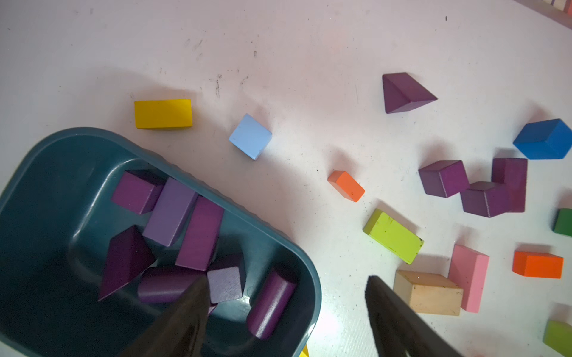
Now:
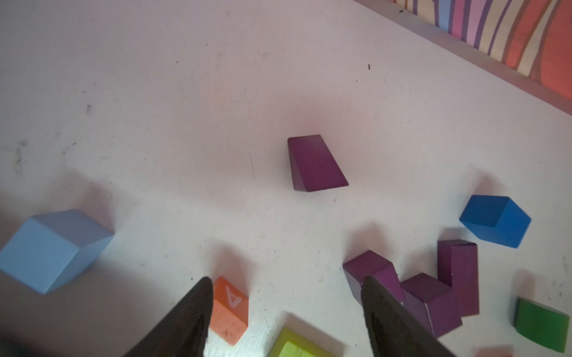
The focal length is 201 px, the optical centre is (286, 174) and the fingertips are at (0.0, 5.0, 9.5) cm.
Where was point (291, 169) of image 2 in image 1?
[384, 97]
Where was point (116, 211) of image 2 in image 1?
[272, 123]
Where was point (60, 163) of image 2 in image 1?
[240, 90]
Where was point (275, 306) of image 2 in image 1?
[370, 194]
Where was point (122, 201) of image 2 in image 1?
[275, 116]
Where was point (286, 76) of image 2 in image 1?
[382, 28]
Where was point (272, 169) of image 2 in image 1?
[370, 98]
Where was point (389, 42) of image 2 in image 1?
out of view
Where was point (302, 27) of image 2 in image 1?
out of view
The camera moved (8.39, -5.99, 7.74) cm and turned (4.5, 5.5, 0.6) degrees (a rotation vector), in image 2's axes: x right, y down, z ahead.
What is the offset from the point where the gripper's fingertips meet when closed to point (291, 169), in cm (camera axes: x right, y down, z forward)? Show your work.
Match in image 1: (384, 97)
Lens distortion: small
Without the rotation = (384, 97) rotated by (-4.5, -5.5, -0.6) degrees = (358, 116)
Parallax in x = 358 − 291 = 67 px
Pixels from centre = 358 − 286 = 72 px
Depth = (focal length × move right − pixels from centre × move ahead) / parallax = (201 × 8.39 − 72 × 7.74) / 67 = (1686.39 − 557.28) / 67 = 1129.11 / 67 = 16.9 cm
Right of the camera = (x − centre x) × depth / focal length = (291 − 286) × 16.9 / 201 = 0.4 cm
Down from the camera = (y − centre y) × depth / focal length = (169 − 174) × 16.9 / 201 = -0.4 cm
Offset = (right, down, depth) − fingertips = (0.4, -0.4, 16.9) − (0.0, 5.0, 9.5) = (0.4, -5.4, 7.4) cm
Between the fingers? no
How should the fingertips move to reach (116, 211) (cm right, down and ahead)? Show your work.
Match in image 1: (272, 123)
Lens distortion: small
Without the rotation = (272, 123) rotated by (-4.5, -5.5, -0.6) degrees = (252, 139)
Parallax in x = 252 − 116 = 136 px
Pixels from centre = 252 − 286 = -34 px
Depth = (focal length × move right − pixels from centre × move ahead) / parallax = (201 × 8.39 − (-34) × 7.74) / 136 = (1686.39 − (-263.16)) / 136 = 1949.55 / 136 = 14.3 cm
Right of the camera ≈ -12.2 cm
Down from the camera ≈ 2.5 cm
Offset = (right, down, depth) − fingertips = (-12.2, 2.5, 14.3) − (0.0, 5.0, 9.5) = (-12.2, -2.5, 4.8) cm
Between the fingers? no
